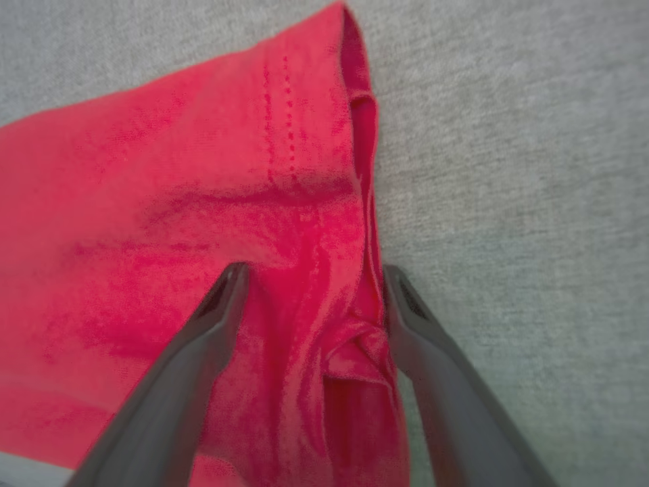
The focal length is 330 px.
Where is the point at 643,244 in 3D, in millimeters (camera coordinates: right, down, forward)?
(74, 0, 80)

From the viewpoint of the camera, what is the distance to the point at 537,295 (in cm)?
8.8

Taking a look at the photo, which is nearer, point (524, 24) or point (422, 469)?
point (524, 24)

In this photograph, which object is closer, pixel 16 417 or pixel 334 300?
pixel 334 300

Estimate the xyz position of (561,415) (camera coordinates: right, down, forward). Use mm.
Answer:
(63, 46, 91)

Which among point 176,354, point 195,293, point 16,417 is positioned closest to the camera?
point 176,354

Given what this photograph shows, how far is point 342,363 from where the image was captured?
9.7 cm

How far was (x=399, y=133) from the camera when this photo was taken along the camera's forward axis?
3.54 inches

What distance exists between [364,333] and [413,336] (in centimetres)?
1.9

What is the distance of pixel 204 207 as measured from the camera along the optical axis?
0.100 m

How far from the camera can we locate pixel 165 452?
5.6 centimetres

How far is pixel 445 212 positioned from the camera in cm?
9.0

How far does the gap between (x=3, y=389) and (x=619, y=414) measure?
0.248 metres

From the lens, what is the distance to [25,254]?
130 millimetres

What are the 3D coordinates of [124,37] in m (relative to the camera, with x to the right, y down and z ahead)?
(-0.071, -0.073, 0.110)

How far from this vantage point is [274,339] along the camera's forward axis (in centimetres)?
10.5

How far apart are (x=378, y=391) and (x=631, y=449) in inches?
2.61

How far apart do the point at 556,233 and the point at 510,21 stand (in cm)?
5.2

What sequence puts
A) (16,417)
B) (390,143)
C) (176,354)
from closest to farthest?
(176,354)
(390,143)
(16,417)

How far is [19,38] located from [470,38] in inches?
6.91

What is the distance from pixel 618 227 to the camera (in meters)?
0.081

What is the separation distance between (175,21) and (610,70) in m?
0.122
